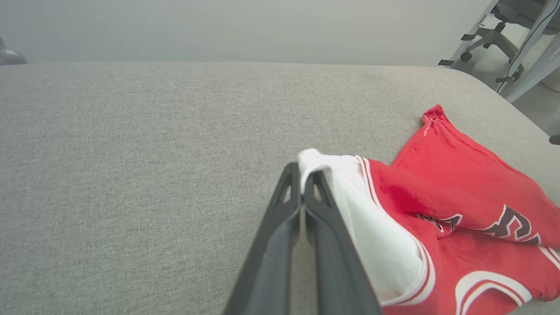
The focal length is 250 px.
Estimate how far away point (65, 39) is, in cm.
47.1
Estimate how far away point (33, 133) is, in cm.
23.1
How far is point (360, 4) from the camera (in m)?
0.572
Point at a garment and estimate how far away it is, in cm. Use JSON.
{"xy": [469, 245], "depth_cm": 25.2}
